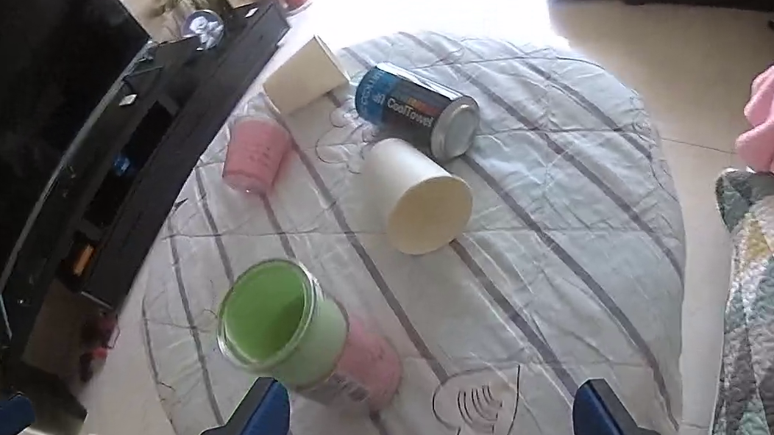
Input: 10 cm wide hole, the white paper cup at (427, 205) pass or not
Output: yes
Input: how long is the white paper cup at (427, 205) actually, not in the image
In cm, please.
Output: 9.9
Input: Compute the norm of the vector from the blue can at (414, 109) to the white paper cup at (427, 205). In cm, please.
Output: 9.9
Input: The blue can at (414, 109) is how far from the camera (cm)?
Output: 37.7
